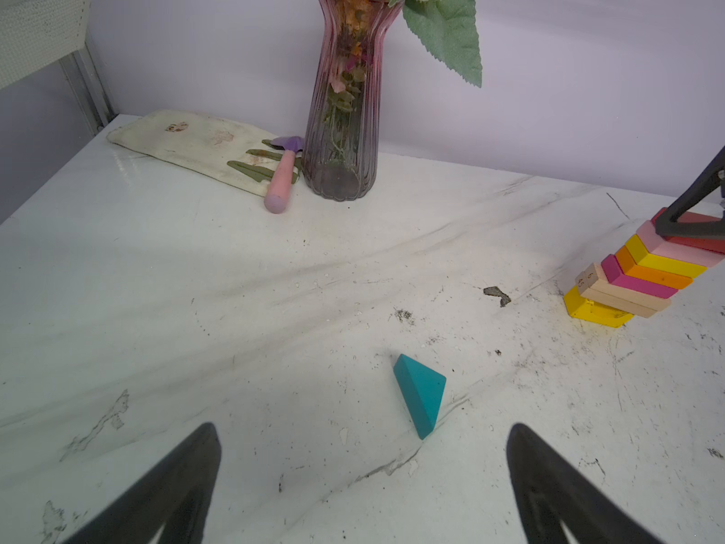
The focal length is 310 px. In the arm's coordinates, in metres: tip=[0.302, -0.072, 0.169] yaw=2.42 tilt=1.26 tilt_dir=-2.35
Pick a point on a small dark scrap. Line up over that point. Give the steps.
Small dark scrap: pixel (493, 291)
Spot straight below the gripper: (326, 526)
Error right in the picture ≈ 0.178 m
Error up in the picture ≈ 0.202 m
Picture right, in the arm's axes = (cos(yaw), sin(yaw)) = (cos(2.42), sin(2.42)) = (-0.751, 0.661)
Picture up, in the arm's axes = (-sin(yaw), cos(yaw)) = (-0.661, -0.751)
Move = error right * picture right + error up * picture up = 0.178 * (-0.751, 0.661) + 0.202 * (-0.661, -0.751) = (-0.267, -0.034) m
New position = tip + move = (0.302, -0.072) + (-0.267, -0.034) = (0.035, -0.106) m
Length of the move = sqrt((-0.267)^2 + (-0.034)^2) = 0.269 m
Lined up before moving (within 0.02 m)? 0.269 >= 0.02, so no
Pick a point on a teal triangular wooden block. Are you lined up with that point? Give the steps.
Teal triangular wooden block: pixel (421, 382)
Spot straight below the gripper: (326, 526)
Error right in the picture ≈ 0.065 m
Error up in the picture ≈ 0.080 m
Picture right, in the arm's axes = (cos(yaw), sin(yaw)) = (cos(2.42), sin(2.42)) = (-0.751, 0.661)
Picture up, in the arm's axes = (-sin(yaw), cos(yaw)) = (-0.661, -0.751)
Move = error right * picture right + error up * picture up = 0.065 * (-0.751, 0.661) + 0.080 * (-0.661, -0.751) = (-0.102, -0.017) m
New position = tip + move = (0.302, -0.072) + (-0.102, -0.017) = (0.200, -0.089) m
Length of the move = sqrt((-0.102)^2 + (-0.017)^2) = 0.103 m
Lined up (within 0.02 m)? 0.103 >= 0.02, so no
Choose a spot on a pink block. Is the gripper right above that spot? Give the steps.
Pink block: pixel (617, 276)
Spot straight below the gripper: (326, 526)
Error right in the picture ≈ 0.268 m
Error up in the picture ≈ 0.175 m
Picture right, in the arm's axes = (cos(yaw), sin(yaw)) = (cos(2.42), sin(2.42)) = (-0.751, 0.661)
Picture up, in the arm's axes = (-sin(yaw), cos(yaw)) = (-0.661, -0.751)
Move = error right * picture right + error up * picture up = 0.268 * (-0.751, 0.661) + 0.175 * (-0.661, -0.751) = (-0.317, 0.046) m
New position = tip + move = (0.302, -0.072) + (-0.317, 0.046) = (-0.015, -0.026) m
Length of the move = sqrt((-0.317)^2 + 0.046^2) = 0.320 m
Lined up (within 0.02 m)? 0.320 >= 0.02, so no
